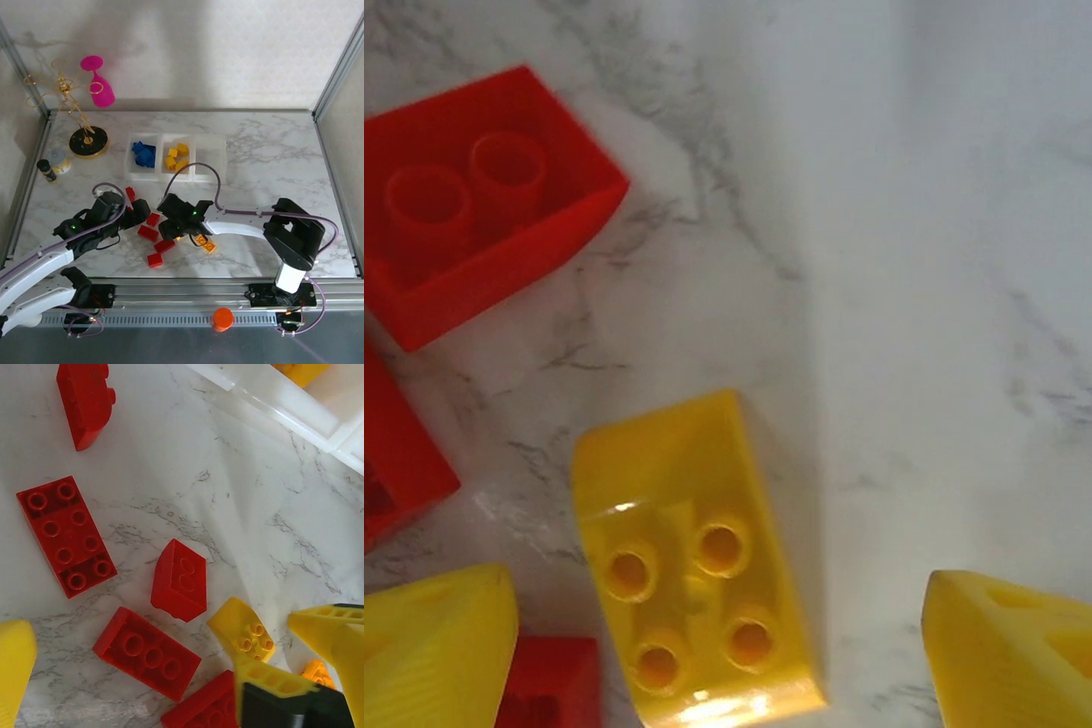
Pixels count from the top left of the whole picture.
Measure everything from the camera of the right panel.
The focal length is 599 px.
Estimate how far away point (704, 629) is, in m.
0.098
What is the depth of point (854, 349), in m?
0.116
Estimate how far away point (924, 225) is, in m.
0.114
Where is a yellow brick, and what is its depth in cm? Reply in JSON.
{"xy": [689, 563], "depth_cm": 9.9}
